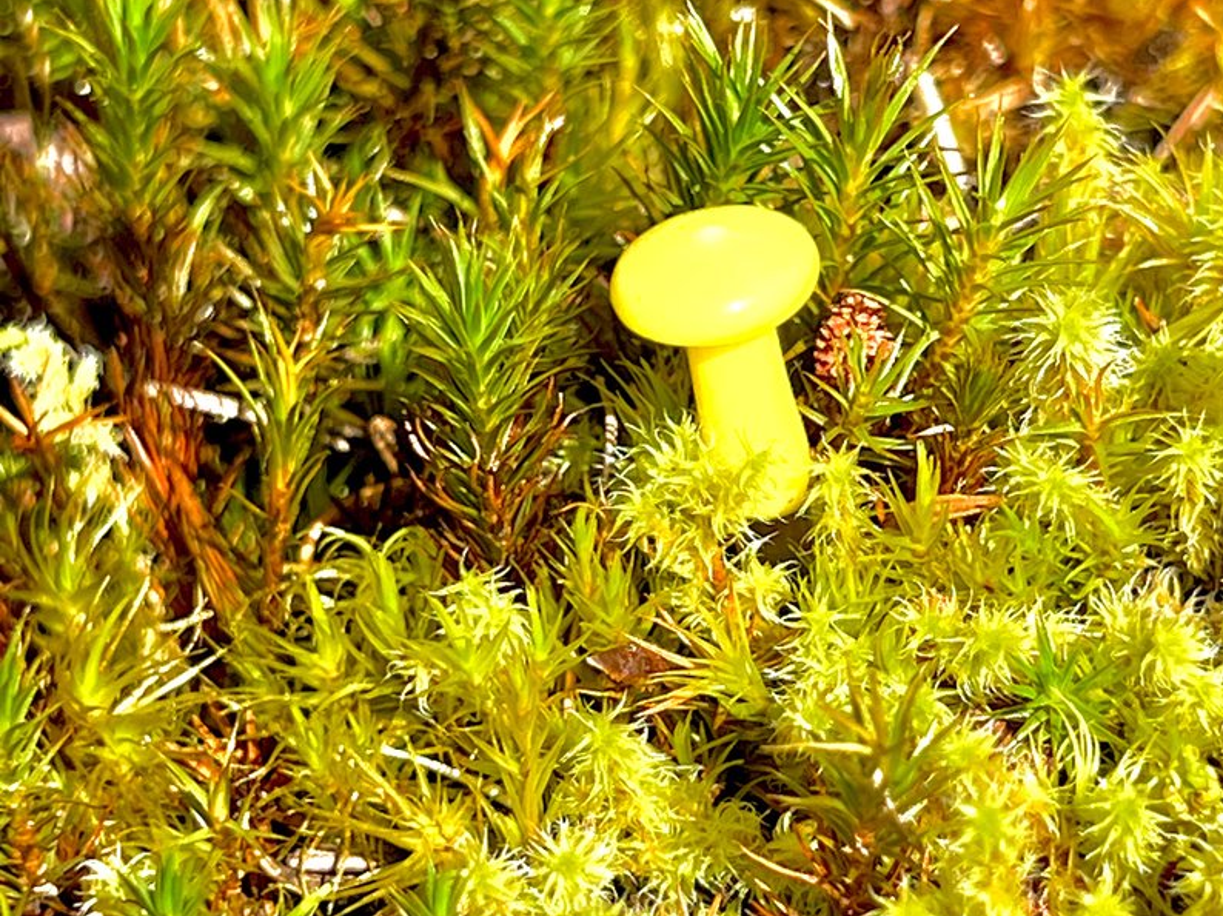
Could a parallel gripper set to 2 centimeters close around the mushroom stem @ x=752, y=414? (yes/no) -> yes
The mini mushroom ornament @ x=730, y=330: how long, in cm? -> 2.4
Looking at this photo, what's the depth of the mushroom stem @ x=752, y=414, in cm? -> 22.0
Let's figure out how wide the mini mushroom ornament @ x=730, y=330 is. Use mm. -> 14
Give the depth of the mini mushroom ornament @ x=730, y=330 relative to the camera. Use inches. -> 8.2
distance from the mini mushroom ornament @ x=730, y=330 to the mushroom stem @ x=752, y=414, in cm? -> 1.4
